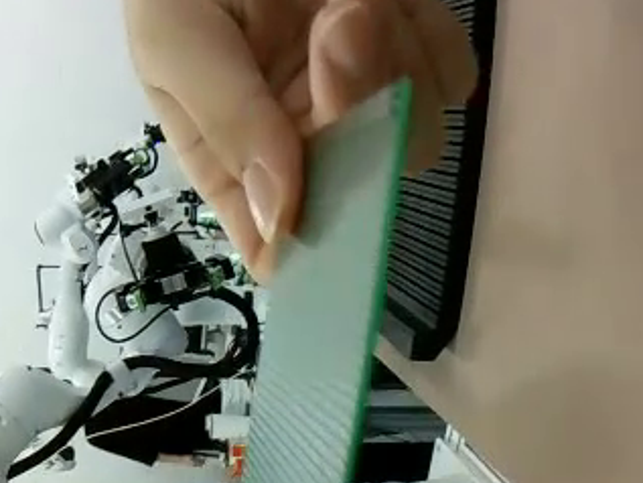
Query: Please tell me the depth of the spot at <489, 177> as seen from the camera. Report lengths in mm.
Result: about 704 mm
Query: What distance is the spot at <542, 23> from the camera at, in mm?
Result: about 620 mm
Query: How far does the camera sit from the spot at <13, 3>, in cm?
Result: about 435.2 cm
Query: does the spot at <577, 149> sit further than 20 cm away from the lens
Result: yes
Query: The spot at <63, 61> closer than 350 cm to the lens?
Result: no
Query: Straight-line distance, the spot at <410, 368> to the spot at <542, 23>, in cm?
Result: about 43.2 cm
